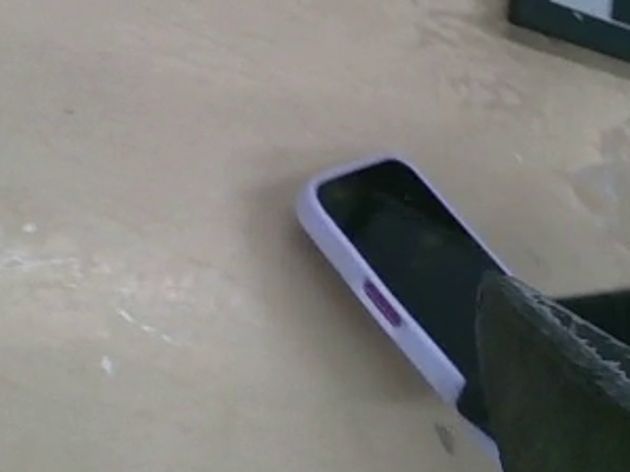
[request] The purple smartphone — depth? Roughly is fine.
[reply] 0.33m or so.
